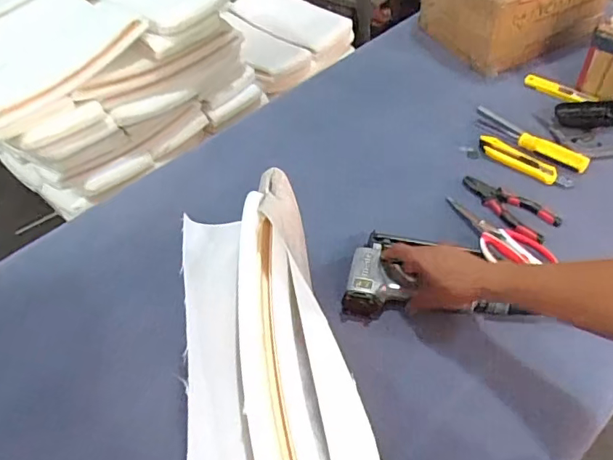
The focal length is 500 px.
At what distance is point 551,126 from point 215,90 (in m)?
0.984

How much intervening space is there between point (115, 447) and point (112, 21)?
122.5cm

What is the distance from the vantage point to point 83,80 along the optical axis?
1.226 meters

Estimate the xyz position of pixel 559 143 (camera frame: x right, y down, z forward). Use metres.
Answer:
(0.427, -0.146, 0.839)

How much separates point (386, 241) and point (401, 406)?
0.234 metres

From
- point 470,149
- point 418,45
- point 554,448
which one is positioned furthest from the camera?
point 418,45

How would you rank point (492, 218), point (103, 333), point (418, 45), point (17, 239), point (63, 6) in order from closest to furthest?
1. point (103, 333)
2. point (492, 218)
3. point (418, 45)
4. point (63, 6)
5. point (17, 239)

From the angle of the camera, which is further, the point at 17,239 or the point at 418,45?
the point at 17,239

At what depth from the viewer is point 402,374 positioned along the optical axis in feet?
2.070

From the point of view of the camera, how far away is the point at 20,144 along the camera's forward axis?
4.015 ft

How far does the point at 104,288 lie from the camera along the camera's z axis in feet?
2.388

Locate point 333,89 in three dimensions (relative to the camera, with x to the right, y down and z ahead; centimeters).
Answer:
(5.1, -25.9, 93.3)

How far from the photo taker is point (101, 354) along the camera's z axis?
66.2cm

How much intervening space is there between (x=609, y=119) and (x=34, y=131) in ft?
4.023

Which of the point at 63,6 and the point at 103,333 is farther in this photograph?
the point at 63,6

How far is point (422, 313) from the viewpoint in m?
0.669

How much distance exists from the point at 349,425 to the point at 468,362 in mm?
325

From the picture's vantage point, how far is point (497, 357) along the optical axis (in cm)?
63.8

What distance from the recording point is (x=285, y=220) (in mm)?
509

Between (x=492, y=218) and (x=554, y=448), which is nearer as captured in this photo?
(x=554, y=448)

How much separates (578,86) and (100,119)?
3.583ft

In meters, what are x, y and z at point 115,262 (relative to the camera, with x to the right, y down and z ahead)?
(-0.292, 0.050, 0.776)

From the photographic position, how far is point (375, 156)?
0.828m
